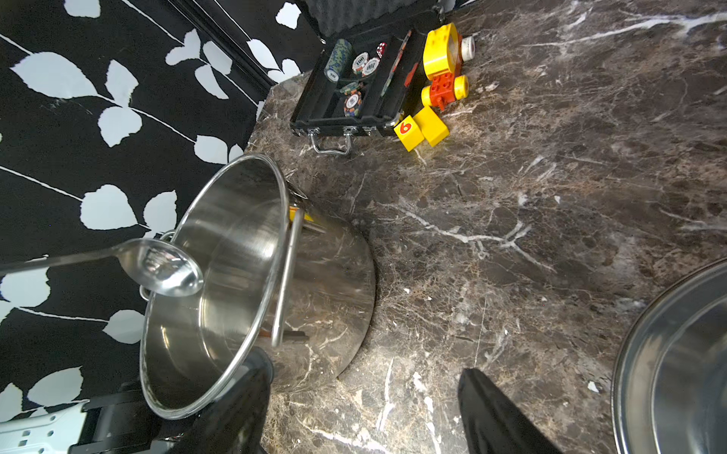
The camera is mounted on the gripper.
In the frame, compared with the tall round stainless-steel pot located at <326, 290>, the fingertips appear lower.
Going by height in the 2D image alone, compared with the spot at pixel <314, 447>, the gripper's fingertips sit higher.
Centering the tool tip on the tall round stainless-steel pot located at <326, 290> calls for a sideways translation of 1.4 inches to the left.
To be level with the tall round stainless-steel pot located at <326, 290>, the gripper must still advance 5.5 inches.
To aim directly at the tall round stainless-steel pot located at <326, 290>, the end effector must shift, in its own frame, down.
